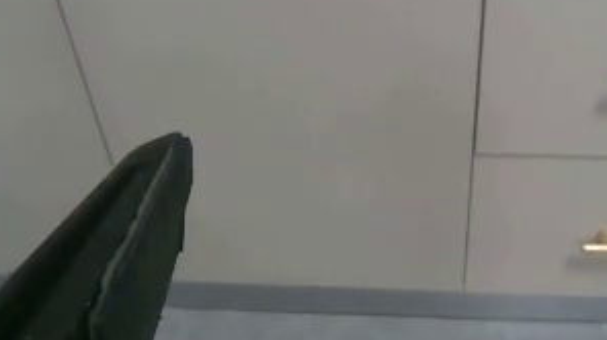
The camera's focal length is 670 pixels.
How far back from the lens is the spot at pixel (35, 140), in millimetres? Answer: ~758 millimetres
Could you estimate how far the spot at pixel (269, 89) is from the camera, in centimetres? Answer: ~65.8 centimetres
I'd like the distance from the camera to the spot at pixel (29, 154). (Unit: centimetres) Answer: ~77.2 centimetres
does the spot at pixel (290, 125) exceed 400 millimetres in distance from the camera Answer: yes
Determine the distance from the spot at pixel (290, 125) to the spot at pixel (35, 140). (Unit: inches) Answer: ~11.0 inches
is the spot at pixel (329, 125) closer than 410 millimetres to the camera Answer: no
